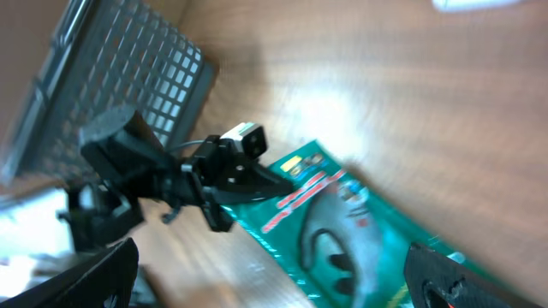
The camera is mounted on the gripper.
The gap from the gripper tips to the packet is around 19.6 cm.
